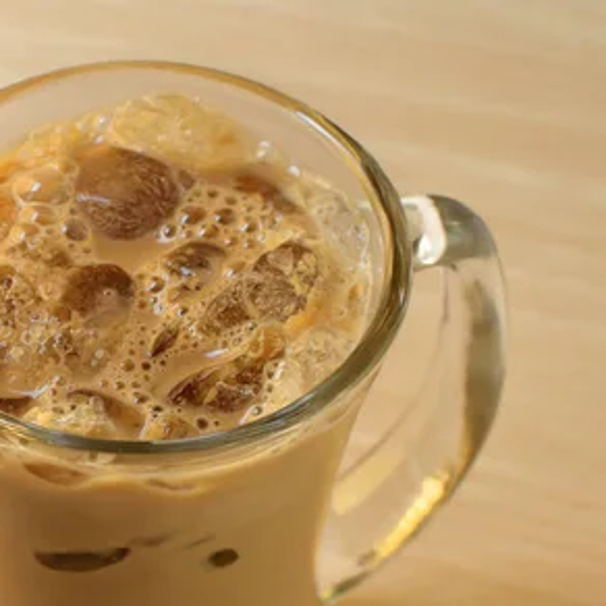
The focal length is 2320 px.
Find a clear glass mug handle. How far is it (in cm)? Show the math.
Position in the image: (438, 403)
Opposite edges: (326, 602), (484, 225)
Size in the image = √((484 - 326)² + (602 - 225)²) = 409 px
Physical size ≈ 6.9 cm
Distance = focal length × physical size / size in the image = 2320 × 6.9 / 409 = 39.1 cm
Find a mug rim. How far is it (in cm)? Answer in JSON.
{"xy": [148, 447], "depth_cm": 31.8}
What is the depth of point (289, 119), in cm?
36.6
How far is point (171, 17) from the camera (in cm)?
54.2
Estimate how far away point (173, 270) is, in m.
0.355
